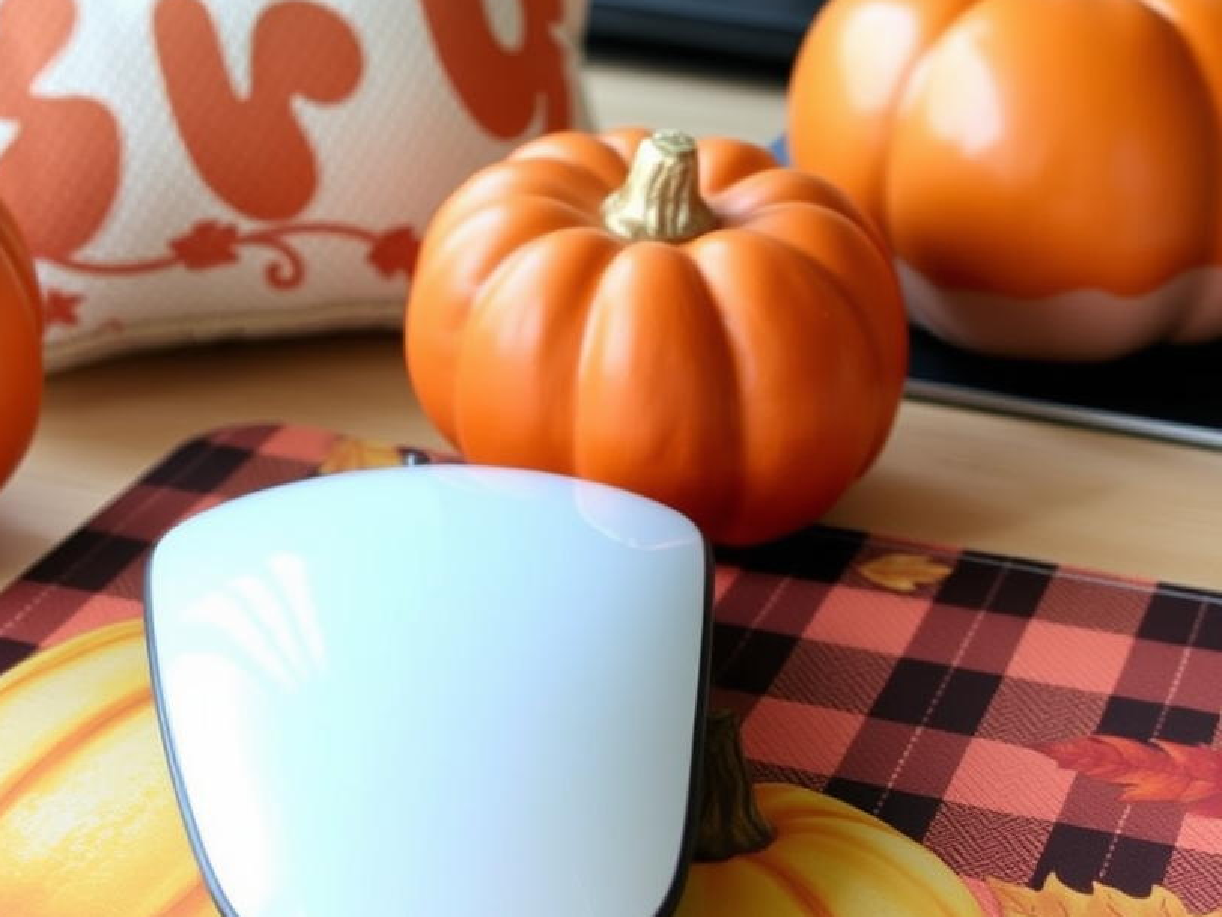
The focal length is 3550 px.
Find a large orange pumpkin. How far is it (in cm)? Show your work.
Pixel: (661, 324)
Edges: (414, 270), (903, 381)
Span in pixels = sqrt((903 - 414)^2 + (381 - 270)^2) = 501 px
True span ≈ 8.0 cm
Distance = focal length * true span / span in pixels = 3550 * 8.0 / 501 = 56.7 cm
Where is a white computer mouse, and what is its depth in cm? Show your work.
Pixel: (437, 729)
Edges: (160, 541), (679, 890)
Span in pixels = sqrt((679 - 160)^2 + (890 - 541)^2) = 625 px
True span ≈ 8.3 cm
Distance = focal length * true span / span in pixels = 3550 * 8.3 / 625 = 47.1 cm
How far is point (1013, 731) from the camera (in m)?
0.531
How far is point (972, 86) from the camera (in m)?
0.615
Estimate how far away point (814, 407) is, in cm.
56.1
